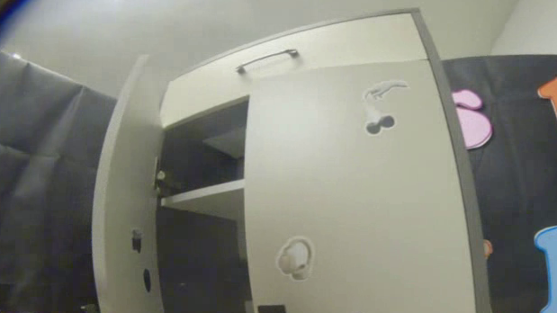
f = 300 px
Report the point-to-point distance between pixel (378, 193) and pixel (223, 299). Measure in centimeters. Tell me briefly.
Taking depth into account, pixel (378, 193) and pixel (223, 299) are 43.9 centimeters apart.
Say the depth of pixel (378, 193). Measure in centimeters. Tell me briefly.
Seen from the camera, pixel (378, 193) lies at a depth of 29.9 centimeters.
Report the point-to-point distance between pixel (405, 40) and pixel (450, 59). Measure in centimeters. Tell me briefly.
The 3D distance between pixel (405, 40) and pixel (450, 59) comes to 57.5 centimeters.
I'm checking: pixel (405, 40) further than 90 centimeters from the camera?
no
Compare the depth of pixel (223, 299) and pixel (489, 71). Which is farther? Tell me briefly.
Of the pair pixel (223, 299) and pixel (489, 71), the one farther out is pixel (489, 71).
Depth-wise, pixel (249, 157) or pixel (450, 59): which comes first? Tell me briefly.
Comparing pixel (249, 157) and pixel (450, 59), the smaller distance from the camera belongs to pixel (249, 157).
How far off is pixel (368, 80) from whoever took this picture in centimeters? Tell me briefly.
Pixel (368, 80) sits 37.3 centimeters from the camera.
